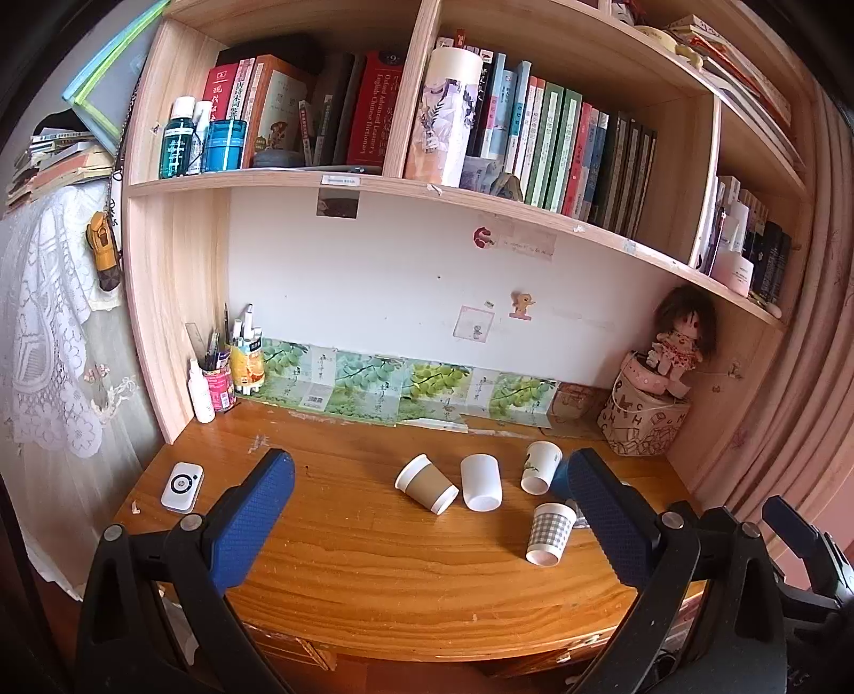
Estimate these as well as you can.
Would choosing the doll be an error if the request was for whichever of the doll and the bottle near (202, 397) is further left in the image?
yes
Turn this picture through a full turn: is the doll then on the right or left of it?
right
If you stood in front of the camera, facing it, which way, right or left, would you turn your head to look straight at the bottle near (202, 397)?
right
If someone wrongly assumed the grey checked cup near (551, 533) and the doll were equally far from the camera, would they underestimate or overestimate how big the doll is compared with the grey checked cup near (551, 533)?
underestimate
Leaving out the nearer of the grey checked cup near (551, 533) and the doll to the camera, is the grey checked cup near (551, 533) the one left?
no
